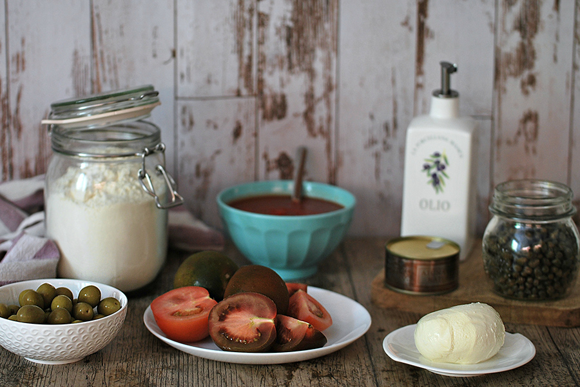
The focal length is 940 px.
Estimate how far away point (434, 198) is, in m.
1.042
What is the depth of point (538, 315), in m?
0.929
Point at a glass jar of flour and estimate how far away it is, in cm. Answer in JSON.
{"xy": [108, 188], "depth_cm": 94.0}
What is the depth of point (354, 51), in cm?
112.6
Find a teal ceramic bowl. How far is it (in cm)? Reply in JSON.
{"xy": [287, 231], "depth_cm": 101.0}
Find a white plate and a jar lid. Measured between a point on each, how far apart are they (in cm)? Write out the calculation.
White plate: at (334, 334), depth: about 89.6 cm
Jar lid: at (104, 108), depth: about 93.5 cm
Difference in the image plane: about 31.7 cm
Depth difference = 93.5 - 89.6 = 3.9 cm
Distance = sqrt(difference in the image plane^2 + depth difference^2) = sqrt(31.7^2 + 3.9^2) = 31.9 cm
